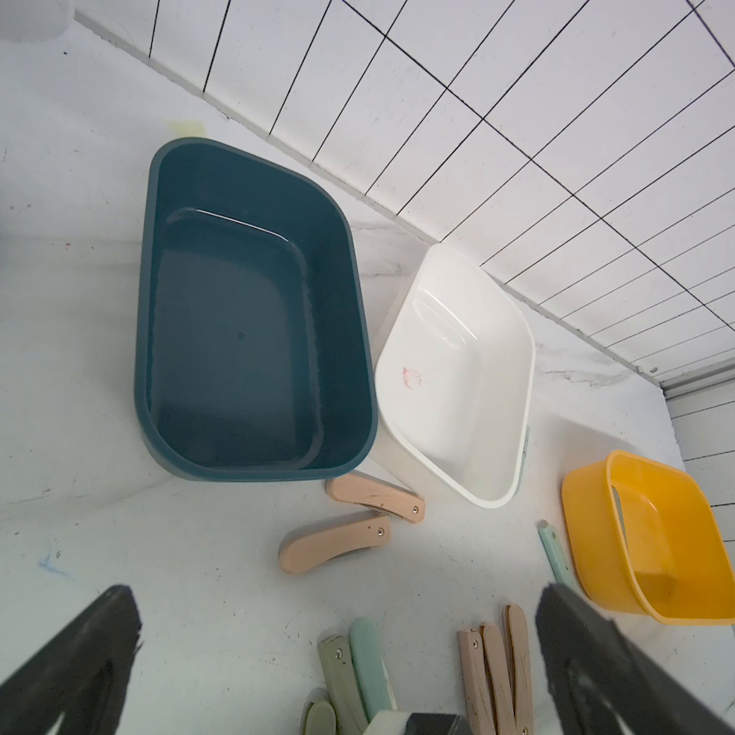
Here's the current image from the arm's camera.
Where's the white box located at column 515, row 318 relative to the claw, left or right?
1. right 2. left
1.

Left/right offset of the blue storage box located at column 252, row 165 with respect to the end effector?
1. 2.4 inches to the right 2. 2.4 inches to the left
2.

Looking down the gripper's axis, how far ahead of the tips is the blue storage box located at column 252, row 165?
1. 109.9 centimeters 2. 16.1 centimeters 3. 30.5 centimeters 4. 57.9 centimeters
3.

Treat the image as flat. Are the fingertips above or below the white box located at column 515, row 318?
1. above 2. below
2.

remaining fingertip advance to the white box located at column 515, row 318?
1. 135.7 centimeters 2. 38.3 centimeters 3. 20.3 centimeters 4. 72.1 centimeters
2.

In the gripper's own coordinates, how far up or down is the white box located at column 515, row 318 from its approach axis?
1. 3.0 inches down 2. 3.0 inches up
1.

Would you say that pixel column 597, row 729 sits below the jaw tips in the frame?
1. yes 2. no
1.

